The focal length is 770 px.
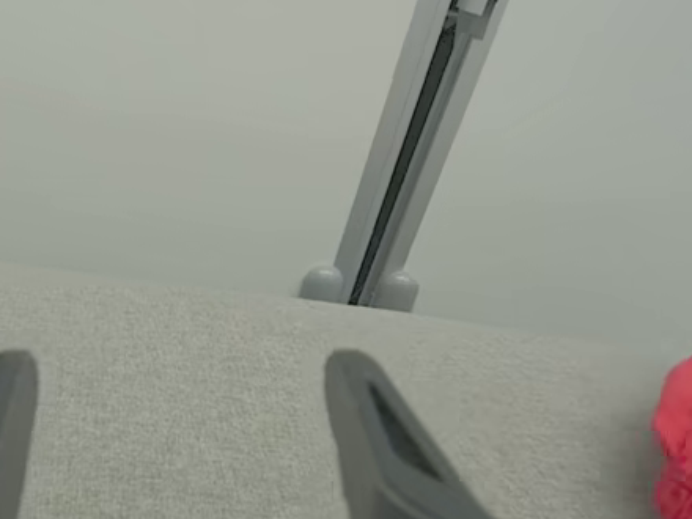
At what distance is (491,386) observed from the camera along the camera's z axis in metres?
0.375

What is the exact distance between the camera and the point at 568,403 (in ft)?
1.245

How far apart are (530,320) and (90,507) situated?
27.60 inches

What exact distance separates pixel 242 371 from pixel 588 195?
22.57 inches

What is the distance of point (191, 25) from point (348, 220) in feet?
0.765

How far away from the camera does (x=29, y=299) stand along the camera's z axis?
336 millimetres

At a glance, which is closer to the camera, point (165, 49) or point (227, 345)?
point (227, 345)

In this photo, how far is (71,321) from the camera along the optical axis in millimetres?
327

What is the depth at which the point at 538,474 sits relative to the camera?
0.311m

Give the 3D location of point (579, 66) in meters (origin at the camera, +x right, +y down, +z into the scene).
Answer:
(0.204, -0.170, 0.750)

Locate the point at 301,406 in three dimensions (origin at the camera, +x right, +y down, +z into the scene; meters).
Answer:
(-0.018, 0.060, 0.310)

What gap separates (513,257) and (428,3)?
0.276 meters

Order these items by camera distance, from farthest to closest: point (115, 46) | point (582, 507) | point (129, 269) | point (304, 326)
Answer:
point (129, 269) > point (115, 46) > point (304, 326) > point (582, 507)

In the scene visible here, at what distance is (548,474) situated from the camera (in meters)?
0.313

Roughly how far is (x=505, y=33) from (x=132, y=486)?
587mm

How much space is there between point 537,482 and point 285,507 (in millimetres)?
108

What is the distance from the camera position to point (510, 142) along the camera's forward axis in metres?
0.769

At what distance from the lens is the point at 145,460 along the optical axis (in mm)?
252

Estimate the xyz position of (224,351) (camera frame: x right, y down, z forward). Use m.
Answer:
(-0.054, 0.041, 0.337)

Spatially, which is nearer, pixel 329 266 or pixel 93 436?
pixel 93 436

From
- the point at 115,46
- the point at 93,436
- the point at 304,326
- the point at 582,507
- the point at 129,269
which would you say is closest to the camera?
the point at 93,436

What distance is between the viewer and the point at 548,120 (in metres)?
0.768

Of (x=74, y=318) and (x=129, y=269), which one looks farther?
(x=129, y=269)
